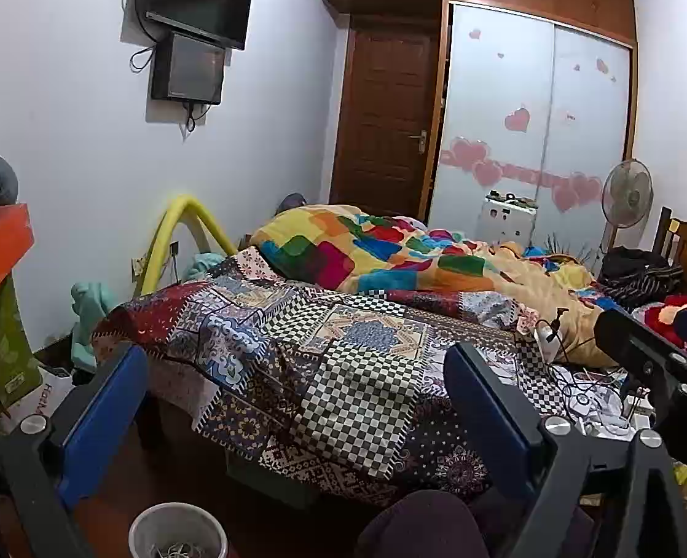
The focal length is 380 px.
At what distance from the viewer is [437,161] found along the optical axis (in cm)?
251.9

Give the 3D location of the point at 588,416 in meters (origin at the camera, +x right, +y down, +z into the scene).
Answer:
(0.590, 0.337, 0.715)

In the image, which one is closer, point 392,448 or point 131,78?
point 392,448

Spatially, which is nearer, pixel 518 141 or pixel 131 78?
pixel 131 78

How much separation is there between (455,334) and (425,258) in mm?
445

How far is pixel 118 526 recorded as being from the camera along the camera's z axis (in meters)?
0.639

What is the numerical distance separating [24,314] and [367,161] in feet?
9.599

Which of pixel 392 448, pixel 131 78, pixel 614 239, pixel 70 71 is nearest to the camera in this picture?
pixel 392 448

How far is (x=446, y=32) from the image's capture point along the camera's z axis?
2170 millimetres

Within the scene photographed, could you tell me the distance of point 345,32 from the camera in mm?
2896

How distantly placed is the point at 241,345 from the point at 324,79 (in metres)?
2.885

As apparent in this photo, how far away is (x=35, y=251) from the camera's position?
91.9cm

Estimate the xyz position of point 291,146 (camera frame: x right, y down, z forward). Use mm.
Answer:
(-369, -968, 2625)

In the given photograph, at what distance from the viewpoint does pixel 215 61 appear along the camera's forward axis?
1.426 meters

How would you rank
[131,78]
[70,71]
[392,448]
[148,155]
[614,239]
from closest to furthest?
[392,448] → [70,71] → [131,78] → [148,155] → [614,239]

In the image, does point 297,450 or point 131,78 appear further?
point 131,78

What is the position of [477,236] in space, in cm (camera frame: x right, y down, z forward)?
(85.5, -25.0, 227.6)

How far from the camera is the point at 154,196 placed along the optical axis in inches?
56.29

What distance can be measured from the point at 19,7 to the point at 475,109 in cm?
259.5

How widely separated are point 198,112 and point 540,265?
5.673 feet

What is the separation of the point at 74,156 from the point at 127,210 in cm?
35.2

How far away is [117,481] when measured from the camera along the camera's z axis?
29.83 inches

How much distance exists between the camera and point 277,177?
2.524 meters
